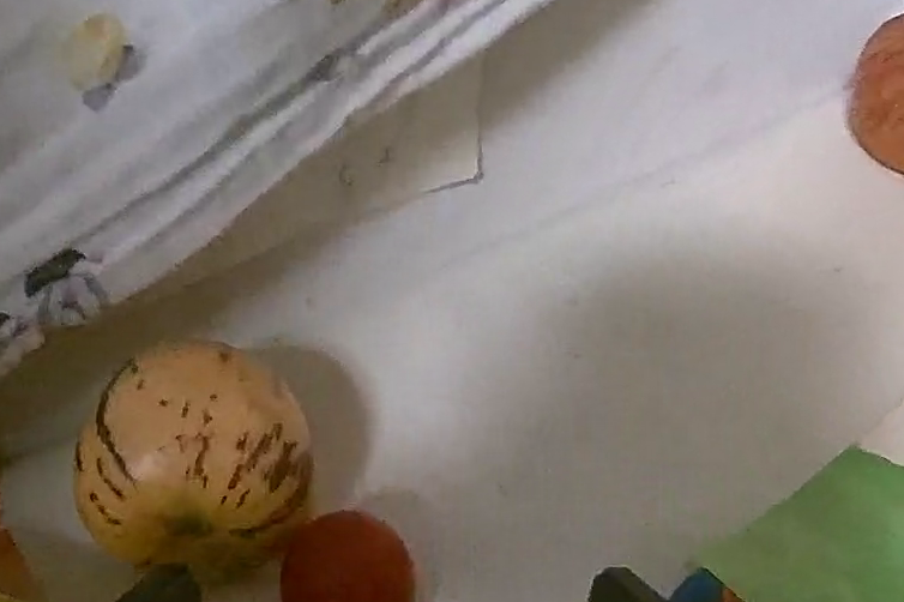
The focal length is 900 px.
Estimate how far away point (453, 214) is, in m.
0.26
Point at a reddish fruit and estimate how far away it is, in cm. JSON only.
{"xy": [345, 563], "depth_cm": 17.5}
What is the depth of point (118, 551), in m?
0.18
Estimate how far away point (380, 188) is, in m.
0.24
